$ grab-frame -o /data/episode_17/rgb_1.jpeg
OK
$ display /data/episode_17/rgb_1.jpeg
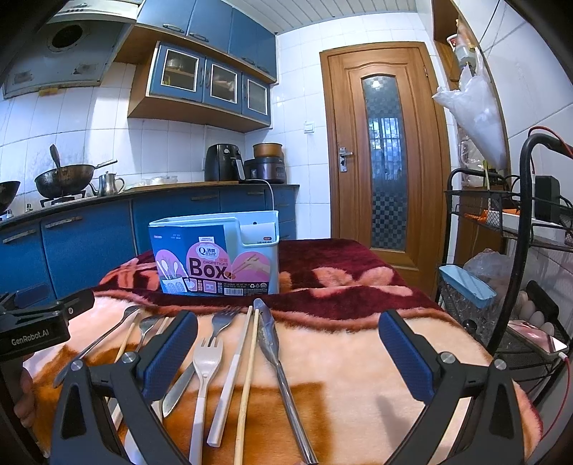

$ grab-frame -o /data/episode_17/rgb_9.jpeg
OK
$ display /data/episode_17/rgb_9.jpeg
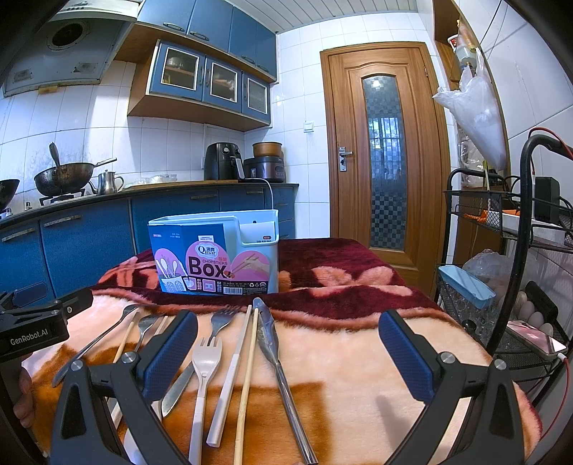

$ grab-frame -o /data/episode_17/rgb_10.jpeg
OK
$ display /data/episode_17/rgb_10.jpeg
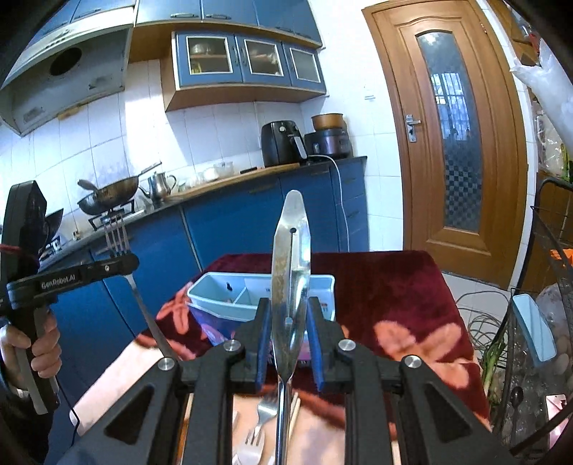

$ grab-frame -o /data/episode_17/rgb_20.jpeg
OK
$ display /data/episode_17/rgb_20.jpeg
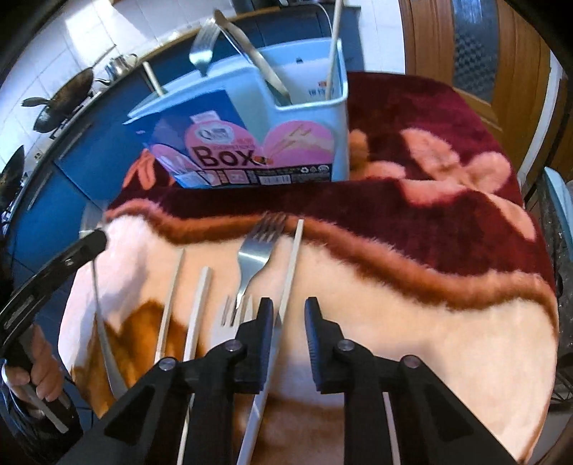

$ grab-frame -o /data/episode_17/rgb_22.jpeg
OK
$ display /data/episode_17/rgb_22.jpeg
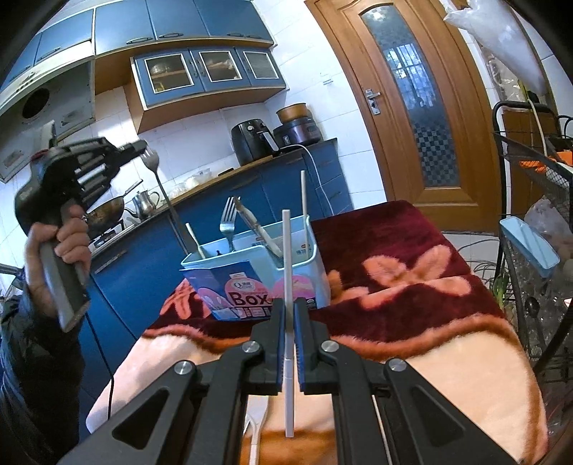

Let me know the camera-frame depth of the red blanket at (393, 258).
Close to 30.4 centimeters.
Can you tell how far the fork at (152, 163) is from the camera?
22.9 centimeters.
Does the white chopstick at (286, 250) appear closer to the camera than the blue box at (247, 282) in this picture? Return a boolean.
True
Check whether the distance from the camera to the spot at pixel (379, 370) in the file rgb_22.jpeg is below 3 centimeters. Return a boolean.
False
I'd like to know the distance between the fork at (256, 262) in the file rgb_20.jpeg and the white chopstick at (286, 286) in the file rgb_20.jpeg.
They're about 2.8 centimeters apart.
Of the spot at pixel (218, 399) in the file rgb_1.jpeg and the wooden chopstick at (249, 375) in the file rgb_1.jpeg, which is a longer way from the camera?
The wooden chopstick at (249, 375) in the file rgb_1.jpeg is further.
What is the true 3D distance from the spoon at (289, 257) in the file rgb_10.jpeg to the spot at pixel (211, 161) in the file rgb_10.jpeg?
132.0 centimeters
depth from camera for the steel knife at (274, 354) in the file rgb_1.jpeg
17.0 centimeters.
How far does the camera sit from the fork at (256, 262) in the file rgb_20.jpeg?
That's 14.9 centimeters.
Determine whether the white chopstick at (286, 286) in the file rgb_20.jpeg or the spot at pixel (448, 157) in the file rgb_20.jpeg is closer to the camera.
The white chopstick at (286, 286) in the file rgb_20.jpeg is closer.
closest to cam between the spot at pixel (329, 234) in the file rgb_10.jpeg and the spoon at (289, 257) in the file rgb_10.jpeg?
The spoon at (289, 257) in the file rgb_10.jpeg is nearer.
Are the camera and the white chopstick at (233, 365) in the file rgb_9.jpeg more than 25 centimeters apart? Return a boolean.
False
